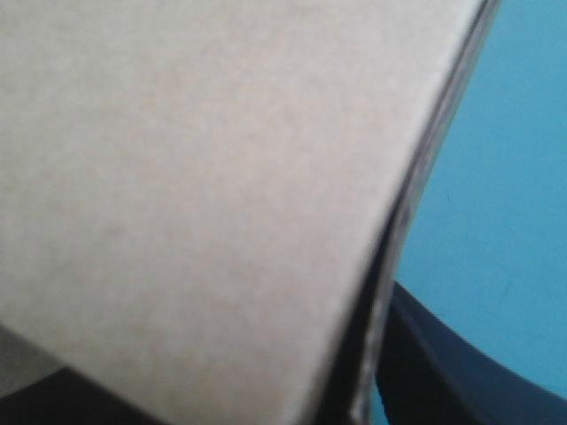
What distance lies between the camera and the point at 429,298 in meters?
0.207

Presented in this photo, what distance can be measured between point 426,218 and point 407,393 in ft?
0.467

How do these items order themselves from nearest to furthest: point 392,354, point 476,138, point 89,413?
1. point 89,413
2. point 392,354
3. point 476,138

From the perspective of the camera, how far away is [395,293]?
111 millimetres

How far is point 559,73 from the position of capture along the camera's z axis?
0.249 meters

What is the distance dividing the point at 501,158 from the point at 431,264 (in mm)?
71

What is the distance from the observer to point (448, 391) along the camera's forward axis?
71mm

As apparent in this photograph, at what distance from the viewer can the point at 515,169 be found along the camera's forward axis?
0.229 metres

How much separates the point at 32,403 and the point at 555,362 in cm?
20.4

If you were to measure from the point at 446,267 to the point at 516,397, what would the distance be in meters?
0.150

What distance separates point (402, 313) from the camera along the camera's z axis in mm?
97

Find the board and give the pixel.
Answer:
(203, 178)

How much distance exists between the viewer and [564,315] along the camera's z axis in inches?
7.78

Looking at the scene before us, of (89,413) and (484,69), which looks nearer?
(89,413)

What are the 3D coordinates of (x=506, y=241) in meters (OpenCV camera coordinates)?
(0.109, 0.024, 0.214)

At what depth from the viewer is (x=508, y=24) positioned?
0.872 ft

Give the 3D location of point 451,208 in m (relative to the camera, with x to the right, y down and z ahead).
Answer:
(0.086, 0.008, 0.224)

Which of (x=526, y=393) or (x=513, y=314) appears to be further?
(x=513, y=314)
